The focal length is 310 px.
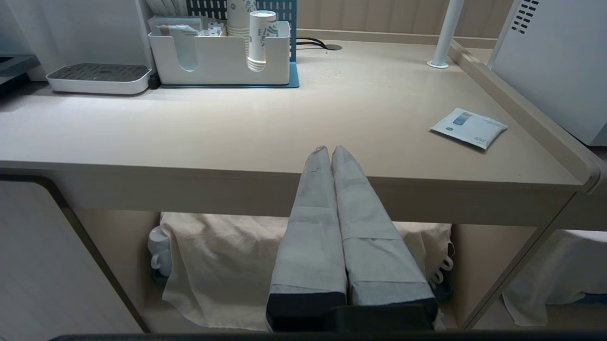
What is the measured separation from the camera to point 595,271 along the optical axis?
0.75m

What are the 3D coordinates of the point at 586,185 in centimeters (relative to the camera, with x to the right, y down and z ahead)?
(42.1, 1.7, 45.1)

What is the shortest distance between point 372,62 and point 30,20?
75.6cm

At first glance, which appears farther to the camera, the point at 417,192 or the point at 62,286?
the point at 62,286

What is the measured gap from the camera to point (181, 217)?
2.596ft

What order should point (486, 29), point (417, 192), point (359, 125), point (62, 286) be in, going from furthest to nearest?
point (486, 29) → point (62, 286) → point (359, 125) → point (417, 192)

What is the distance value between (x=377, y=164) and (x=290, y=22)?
45.4 centimetres

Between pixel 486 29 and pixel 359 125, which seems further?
pixel 486 29

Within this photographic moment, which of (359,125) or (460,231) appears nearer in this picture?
(359,125)

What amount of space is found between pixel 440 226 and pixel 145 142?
26.20 inches

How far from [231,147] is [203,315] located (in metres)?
0.51

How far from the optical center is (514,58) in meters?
0.68

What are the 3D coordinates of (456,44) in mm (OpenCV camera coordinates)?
(460, -386, 911)

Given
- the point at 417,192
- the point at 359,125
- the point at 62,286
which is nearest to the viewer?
the point at 417,192

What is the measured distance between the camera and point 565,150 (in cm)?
48.5

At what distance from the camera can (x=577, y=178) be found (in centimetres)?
46.0

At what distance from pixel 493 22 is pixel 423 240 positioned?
739mm

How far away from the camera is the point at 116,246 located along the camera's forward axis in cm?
66.3

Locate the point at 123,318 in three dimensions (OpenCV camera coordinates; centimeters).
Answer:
(-43.9, 35.4, 75.7)

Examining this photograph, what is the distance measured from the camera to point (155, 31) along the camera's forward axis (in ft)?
2.02

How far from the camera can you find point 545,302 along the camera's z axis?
0.81 m

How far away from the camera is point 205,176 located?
18.03 inches

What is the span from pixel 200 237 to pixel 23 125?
16.03 inches
